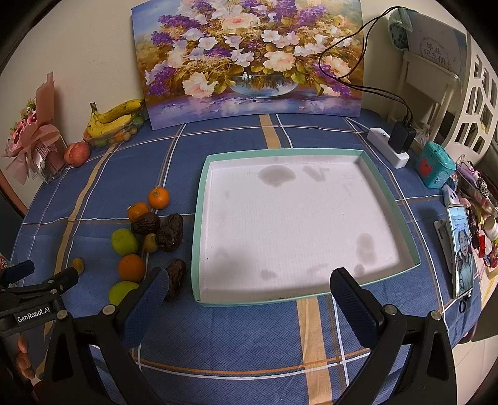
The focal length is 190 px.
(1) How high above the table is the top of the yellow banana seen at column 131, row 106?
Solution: 9.3 cm
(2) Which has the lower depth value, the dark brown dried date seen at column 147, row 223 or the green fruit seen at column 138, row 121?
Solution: the dark brown dried date
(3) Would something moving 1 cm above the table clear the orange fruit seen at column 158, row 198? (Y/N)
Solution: N
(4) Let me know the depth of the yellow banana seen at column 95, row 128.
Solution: 38.1 cm
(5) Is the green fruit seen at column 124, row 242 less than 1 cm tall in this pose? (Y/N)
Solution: N
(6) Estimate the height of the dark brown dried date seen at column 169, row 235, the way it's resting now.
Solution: 2.7 cm
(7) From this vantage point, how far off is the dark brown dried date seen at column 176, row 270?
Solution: 20.7 cm
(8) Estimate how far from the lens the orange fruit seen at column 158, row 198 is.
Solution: 26.5 cm
